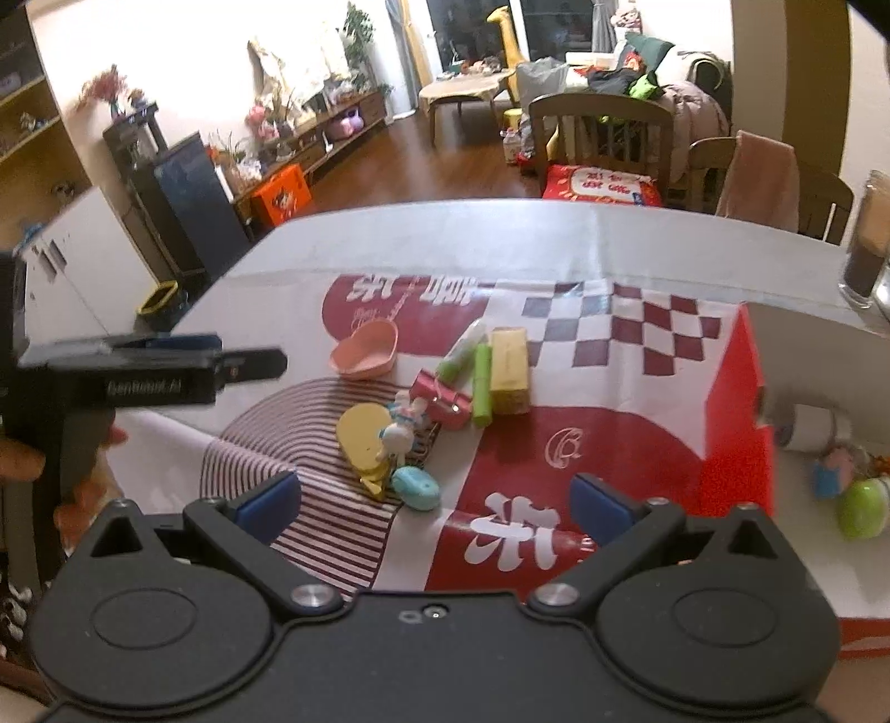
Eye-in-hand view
Query: how wide the yellow box located at <509, 370> is?
A: 56mm
B: 18mm
C: 32mm
D: 10mm
Result: C
Query: Does the pink heart-shaped bowl surpass 50mm in width?
A: Yes
B: No
Result: A
Query: Now determine: the green tube or the open red box located at <740, 412>, which is farther from the camera?
A: the green tube
B: the open red box
Result: A
Query: Between the pink heart-shaped bowl and the yellow box located at <509, 370>, which is at greater depth?
A: the pink heart-shaped bowl
B: the yellow box
Result: A
